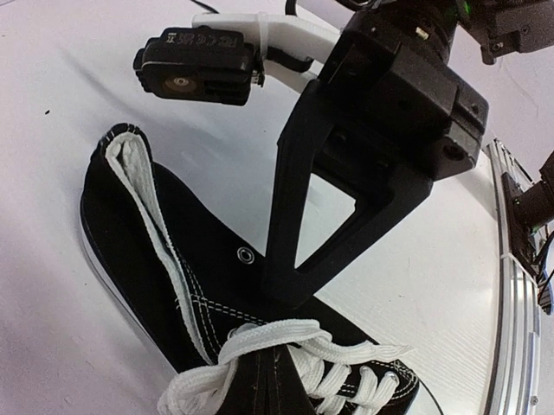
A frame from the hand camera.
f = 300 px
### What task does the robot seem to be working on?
Handling or tying shoelaces

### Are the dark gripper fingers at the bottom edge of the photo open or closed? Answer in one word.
Closed

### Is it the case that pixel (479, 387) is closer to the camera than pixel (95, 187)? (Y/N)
N

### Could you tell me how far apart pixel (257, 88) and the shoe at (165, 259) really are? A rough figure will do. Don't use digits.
two hundred nine millimetres

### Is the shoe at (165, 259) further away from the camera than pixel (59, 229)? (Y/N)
N

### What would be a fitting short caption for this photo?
Robot arms over a black canvas sneaker

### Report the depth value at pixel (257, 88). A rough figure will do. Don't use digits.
two hundred seventy-two millimetres

